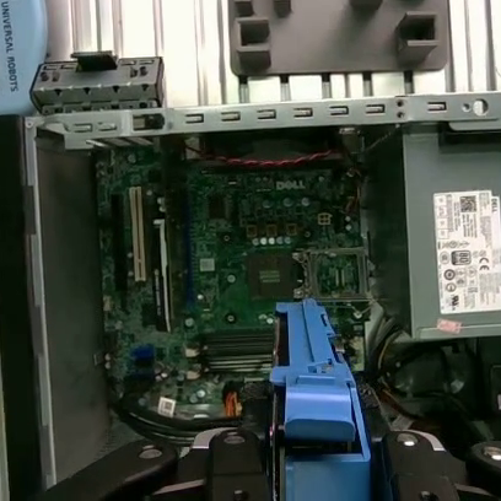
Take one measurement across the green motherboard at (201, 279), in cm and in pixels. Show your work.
Real size ≈ 24.4 cm
Endpoints: (103, 285), (368, 271)
Size in pixels = √((368 − 103)² + (285 − 271)²) = 265 px
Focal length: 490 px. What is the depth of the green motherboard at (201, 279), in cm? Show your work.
Depth = focal length × real size / size in pixels = 490 × 24.4 / 265 = 45.1 cm
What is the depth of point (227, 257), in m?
0.451
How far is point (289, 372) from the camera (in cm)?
15.1
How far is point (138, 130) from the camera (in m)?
0.295
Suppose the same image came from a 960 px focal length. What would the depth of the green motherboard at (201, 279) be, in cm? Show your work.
Depth = focal length × real size / size in pixels = 960 × 24.4 / 265 = 88.4 cm
